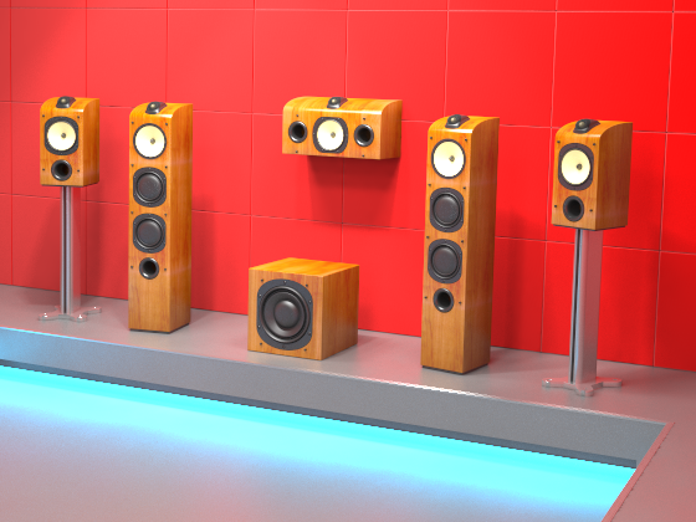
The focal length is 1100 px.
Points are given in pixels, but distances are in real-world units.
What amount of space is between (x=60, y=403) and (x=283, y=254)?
1.23m

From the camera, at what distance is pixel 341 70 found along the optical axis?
16.8 feet

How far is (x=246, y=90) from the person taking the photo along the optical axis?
5.37m

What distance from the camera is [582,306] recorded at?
4.24m

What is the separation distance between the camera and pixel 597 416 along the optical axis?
3984 mm

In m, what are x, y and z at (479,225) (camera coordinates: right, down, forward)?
(0.53, -0.14, 4.44)

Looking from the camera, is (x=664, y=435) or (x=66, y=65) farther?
(x=66, y=65)

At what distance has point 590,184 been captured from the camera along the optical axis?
410 cm

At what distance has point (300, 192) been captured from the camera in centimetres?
531

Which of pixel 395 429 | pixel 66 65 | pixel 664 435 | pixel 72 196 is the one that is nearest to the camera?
pixel 664 435

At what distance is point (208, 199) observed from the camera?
5.55m

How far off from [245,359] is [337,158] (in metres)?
1.10

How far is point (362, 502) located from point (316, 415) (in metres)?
0.98

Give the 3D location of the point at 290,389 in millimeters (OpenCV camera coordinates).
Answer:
(-232, 521, 4550)

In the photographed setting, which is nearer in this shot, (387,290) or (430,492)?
(430,492)

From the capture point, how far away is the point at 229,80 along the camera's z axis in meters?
5.41

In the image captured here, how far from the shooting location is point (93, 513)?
3687mm

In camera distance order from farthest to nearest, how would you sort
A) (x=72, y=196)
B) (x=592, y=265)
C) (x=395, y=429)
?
(x=72, y=196), (x=395, y=429), (x=592, y=265)

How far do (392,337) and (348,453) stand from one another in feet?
3.07

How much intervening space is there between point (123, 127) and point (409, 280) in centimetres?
174

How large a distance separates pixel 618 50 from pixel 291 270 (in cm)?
167

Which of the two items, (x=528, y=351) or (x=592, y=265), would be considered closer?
(x=592, y=265)

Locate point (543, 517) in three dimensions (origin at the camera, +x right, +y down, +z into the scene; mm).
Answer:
(651, 851, 3675)
